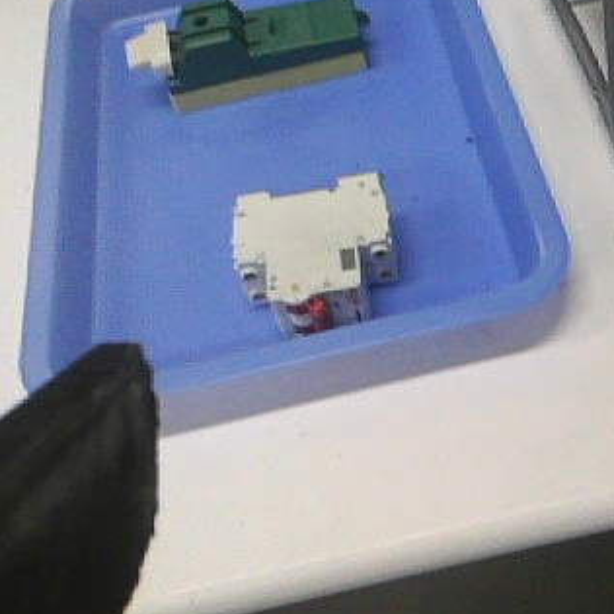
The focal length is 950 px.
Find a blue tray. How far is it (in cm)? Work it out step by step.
Pixel: (141, 182)
Edges: (36, 203), (511, 97)
Size in pixels = √((511 - 36)² + (203 - 97)²) = 487 px
Real size ≈ 25.8 cm
Distance = focal length · real size / size in pixels = 950 · 25.8 / 487 = 50.3 cm
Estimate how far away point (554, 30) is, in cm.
58.9
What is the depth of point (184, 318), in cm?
48.1
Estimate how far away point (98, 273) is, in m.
0.50
